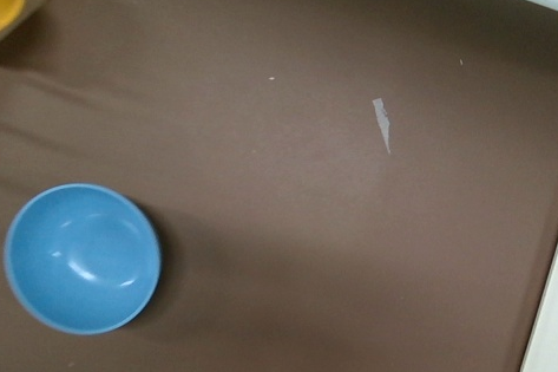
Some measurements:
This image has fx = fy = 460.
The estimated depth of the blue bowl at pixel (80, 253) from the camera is 438 millimeters.
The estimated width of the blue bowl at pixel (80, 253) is 135 millimeters.
